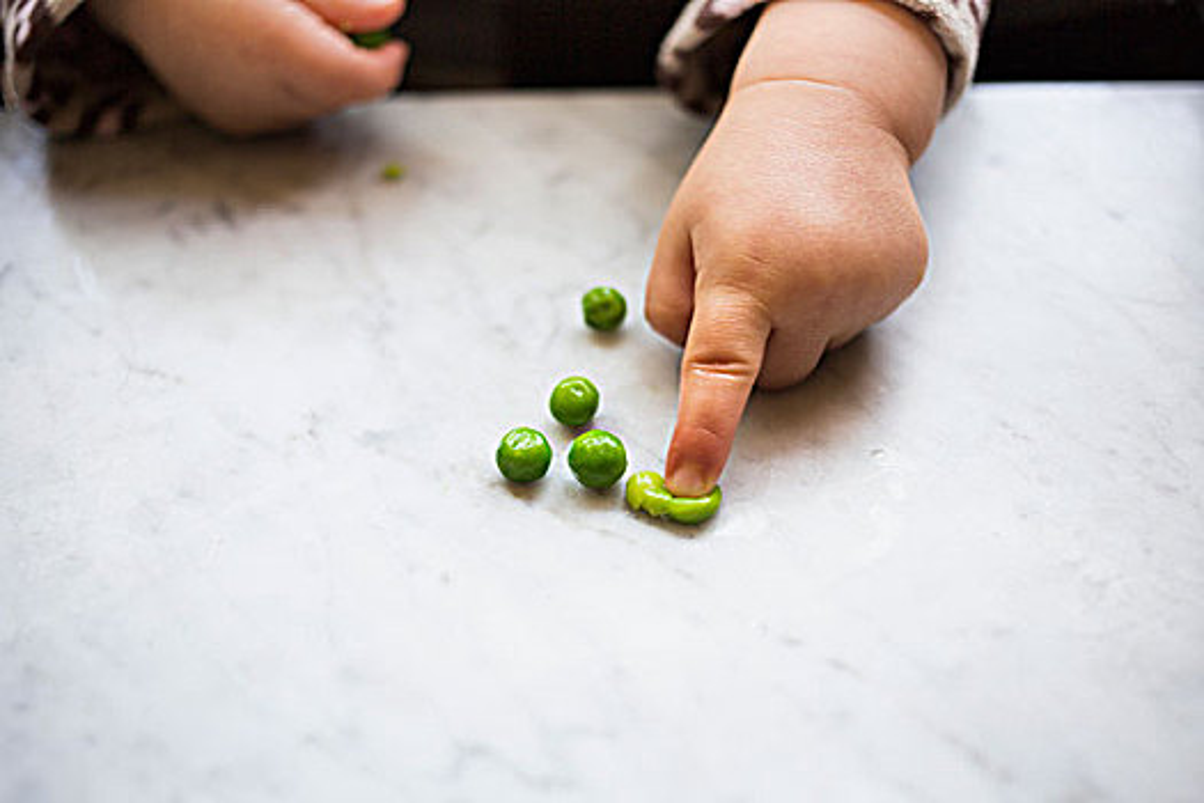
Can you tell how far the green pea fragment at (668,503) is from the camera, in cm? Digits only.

24.5

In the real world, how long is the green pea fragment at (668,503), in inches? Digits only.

0.6

